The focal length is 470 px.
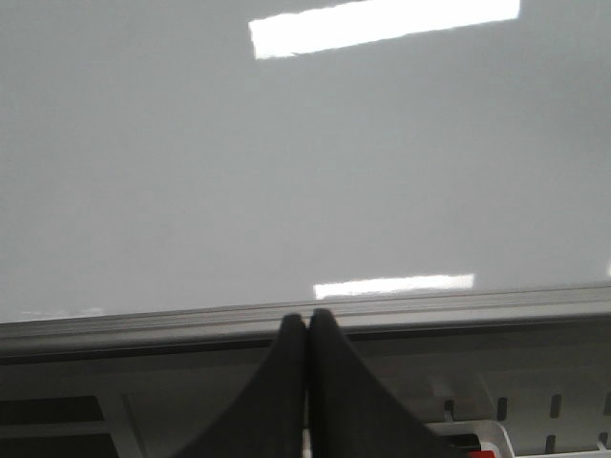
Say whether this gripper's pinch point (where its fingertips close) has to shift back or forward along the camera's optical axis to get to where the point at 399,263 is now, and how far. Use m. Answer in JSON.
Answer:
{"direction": "forward", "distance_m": 0.173}

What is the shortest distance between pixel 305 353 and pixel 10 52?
0.351 meters

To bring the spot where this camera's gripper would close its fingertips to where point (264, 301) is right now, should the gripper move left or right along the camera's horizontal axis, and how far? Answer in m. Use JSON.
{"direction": "left", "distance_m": 0.029}

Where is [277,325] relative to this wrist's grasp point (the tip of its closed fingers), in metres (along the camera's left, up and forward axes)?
(0.021, -0.034, 0.172)

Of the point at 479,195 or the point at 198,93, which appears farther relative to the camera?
the point at 198,93

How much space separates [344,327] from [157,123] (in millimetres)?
182

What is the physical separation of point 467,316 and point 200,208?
18.0cm

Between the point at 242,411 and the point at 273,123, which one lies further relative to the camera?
the point at 273,123

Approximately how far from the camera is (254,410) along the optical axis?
0.239ft

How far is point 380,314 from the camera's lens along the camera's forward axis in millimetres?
285

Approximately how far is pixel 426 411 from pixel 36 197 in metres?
0.327

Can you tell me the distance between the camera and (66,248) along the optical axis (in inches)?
12.28

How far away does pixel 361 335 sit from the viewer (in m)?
0.286

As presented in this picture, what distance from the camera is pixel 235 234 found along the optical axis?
302 millimetres

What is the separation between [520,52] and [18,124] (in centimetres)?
33.7

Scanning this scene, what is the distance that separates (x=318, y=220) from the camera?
298mm

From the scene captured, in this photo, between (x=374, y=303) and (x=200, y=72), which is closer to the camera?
(x=374, y=303)

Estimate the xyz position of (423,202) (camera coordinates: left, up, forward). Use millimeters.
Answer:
(-71, 10, 292)

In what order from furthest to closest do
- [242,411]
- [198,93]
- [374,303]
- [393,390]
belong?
1. [393,390]
2. [198,93]
3. [374,303]
4. [242,411]

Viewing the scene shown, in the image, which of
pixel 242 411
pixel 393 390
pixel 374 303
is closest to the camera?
pixel 242 411

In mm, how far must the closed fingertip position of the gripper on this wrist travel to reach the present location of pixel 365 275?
178

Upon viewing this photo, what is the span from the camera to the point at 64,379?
0.349m

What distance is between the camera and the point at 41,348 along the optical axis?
30.0 cm

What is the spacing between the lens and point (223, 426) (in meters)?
0.069

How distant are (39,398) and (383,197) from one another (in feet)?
1.007

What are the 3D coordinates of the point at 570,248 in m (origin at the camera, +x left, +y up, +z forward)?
(-0.156, -0.018, 0.282)

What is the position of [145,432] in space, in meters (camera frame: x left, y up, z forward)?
(0.132, -0.172, 0.379)
